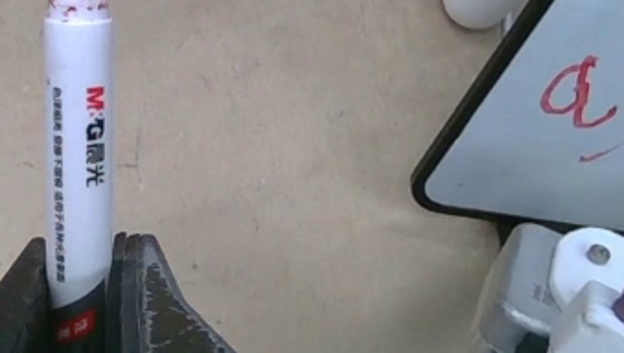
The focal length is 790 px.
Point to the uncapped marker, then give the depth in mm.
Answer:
(80,37), 106 mm

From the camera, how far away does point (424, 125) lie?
40.9 cm

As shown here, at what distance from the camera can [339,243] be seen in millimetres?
378

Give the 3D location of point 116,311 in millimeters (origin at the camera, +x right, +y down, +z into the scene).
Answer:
(-26, 18, 104)

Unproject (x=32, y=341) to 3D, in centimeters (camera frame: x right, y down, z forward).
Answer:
(-3.2, 1.9, 8.8)

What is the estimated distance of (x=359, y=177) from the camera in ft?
1.28

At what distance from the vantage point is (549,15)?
0.29 meters

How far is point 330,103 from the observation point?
39.5 centimetres

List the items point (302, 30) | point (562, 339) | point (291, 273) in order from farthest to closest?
point (302, 30) > point (291, 273) > point (562, 339)

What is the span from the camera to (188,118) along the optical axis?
1.211ft

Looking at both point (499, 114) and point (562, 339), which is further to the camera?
point (499, 114)

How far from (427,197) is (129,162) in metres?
0.13

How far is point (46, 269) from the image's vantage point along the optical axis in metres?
0.11

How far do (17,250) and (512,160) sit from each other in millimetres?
213

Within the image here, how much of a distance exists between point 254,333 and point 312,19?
158 mm

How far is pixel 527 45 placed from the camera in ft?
1.00

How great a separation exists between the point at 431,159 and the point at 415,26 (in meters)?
0.10

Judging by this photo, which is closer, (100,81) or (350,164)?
(100,81)
